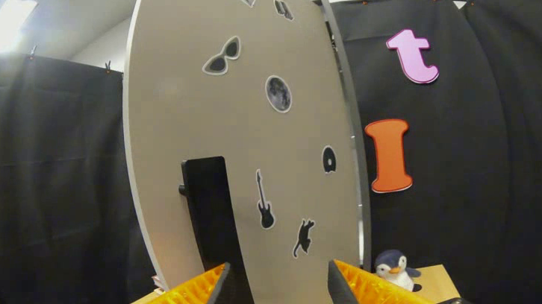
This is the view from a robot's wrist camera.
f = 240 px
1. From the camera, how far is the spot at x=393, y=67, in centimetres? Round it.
77 cm
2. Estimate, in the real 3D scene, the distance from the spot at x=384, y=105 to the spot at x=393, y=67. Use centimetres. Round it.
18 cm
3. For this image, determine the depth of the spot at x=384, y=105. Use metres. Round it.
0.79 m
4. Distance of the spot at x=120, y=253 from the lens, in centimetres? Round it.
95 cm
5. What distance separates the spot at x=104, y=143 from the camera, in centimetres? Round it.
107 cm
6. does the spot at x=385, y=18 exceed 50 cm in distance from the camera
yes
